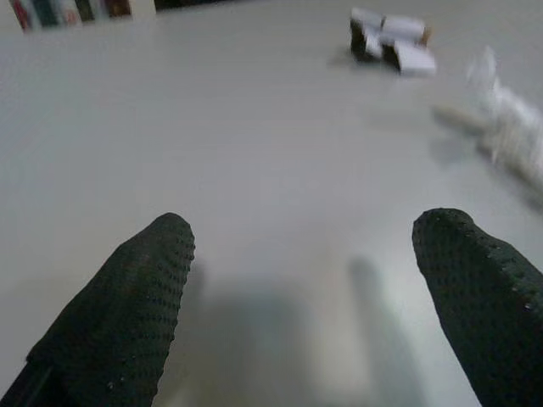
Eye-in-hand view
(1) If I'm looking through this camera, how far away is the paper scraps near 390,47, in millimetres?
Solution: 328
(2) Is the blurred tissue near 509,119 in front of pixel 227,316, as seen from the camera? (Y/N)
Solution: N
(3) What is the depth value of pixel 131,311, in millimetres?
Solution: 62
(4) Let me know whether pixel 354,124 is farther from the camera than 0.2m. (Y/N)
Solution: Y
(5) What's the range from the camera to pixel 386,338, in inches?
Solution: 4.9
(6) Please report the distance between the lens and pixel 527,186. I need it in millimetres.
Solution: 191
